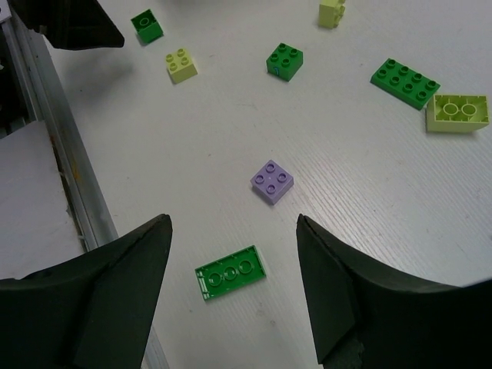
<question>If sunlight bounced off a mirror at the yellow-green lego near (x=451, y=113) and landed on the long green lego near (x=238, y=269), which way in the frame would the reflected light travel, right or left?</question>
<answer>left</answer>
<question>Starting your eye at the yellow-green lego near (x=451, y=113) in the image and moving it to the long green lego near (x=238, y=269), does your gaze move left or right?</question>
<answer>left</answer>
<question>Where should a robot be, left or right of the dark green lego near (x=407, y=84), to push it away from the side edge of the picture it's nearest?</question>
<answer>right</answer>
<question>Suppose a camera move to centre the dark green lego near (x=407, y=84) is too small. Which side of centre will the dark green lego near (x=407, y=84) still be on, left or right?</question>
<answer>right</answer>
